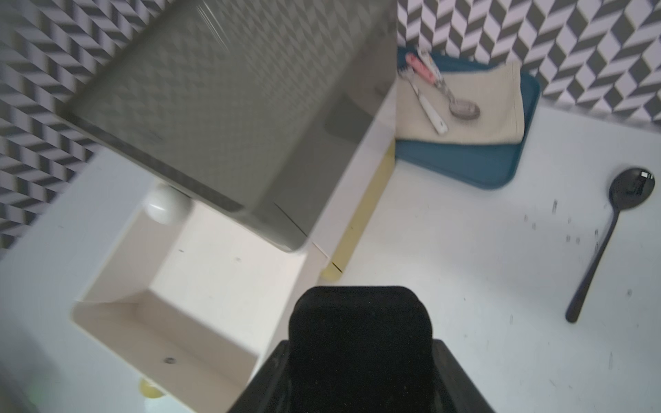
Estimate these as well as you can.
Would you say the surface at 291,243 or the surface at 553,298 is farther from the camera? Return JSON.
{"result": "surface at 553,298"}
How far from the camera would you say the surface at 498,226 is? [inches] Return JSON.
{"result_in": 12.4}
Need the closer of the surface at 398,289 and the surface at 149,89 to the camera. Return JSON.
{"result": "surface at 398,289"}
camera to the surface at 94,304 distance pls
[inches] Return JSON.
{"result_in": 8.8}
